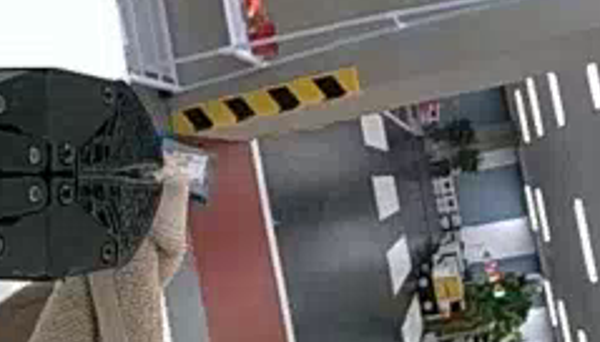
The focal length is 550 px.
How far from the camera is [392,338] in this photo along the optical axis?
5884 millimetres

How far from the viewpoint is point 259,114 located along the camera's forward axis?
2199mm

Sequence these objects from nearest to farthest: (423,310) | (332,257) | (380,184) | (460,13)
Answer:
(460,13), (332,257), (380,184), (423,310)

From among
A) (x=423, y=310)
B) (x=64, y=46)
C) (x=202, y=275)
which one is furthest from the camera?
(x=423, y=310)

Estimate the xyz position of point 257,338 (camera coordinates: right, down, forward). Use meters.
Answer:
(-0.205, 0.828, 2.713)

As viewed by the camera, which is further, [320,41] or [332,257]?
[332,257]

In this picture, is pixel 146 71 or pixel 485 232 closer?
pixel 146 71

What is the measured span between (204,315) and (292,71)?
1.055m

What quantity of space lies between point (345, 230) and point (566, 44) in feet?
10.197

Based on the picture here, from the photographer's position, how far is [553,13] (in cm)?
181.4

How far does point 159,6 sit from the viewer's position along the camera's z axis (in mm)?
2235

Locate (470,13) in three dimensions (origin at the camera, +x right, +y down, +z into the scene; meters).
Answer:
(0.614, -0.564, 1.907)

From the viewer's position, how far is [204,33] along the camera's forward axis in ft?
7.293

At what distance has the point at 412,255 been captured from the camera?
8.517 m

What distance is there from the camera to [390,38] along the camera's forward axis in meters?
1.984

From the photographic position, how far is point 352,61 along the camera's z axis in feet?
6.685

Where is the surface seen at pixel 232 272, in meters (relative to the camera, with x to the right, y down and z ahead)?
(-0.313, 0.481, 2.601)

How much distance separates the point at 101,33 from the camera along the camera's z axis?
0.570 meters

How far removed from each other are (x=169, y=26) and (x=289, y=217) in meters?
1.622

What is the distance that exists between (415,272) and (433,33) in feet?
23.027

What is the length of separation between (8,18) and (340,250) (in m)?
4.197

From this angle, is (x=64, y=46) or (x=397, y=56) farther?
(x=397, y=56)

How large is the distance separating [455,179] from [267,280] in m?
8.507
